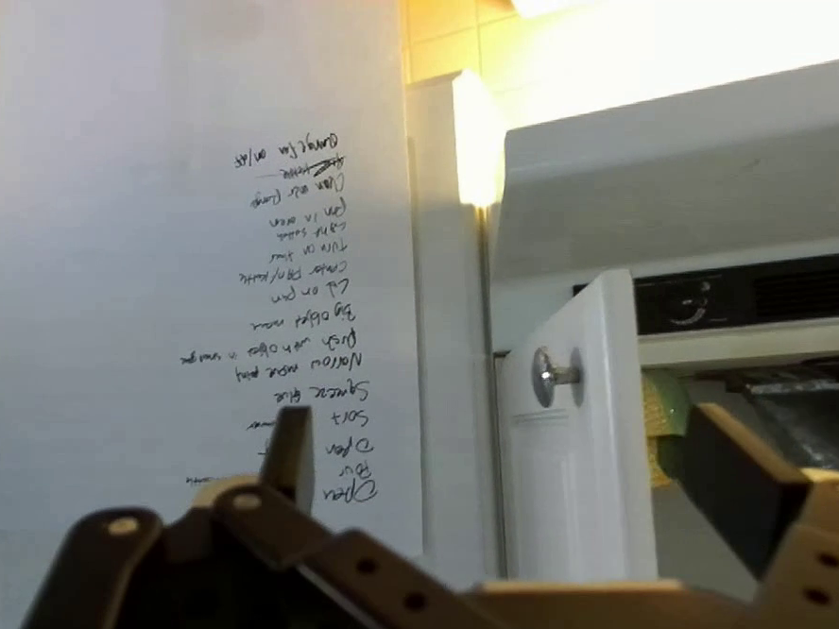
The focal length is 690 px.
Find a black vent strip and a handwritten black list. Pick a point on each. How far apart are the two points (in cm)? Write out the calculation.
Black vent strip: pixel (830, 288), depth ≈ 56.0 cm
Handwritten black list: pixel (300, 312), depth ≈ 76.2 cm
Gap across the image ≈ 44.8 cm
Depth gap = 76.2 - 56.0 = 20.2 cm
Straight-line distance = √(gap across the image² + depth gap²) = √(44.8² + 20.2²) = 49.1 cm
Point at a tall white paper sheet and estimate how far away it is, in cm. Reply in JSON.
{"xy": [141, 331], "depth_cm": 85.2}
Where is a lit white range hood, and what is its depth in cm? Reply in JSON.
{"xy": [737, 190], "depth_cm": 51.4}
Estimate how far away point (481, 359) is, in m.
0.685
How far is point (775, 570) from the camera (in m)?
0.090
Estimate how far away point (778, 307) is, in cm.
57.5
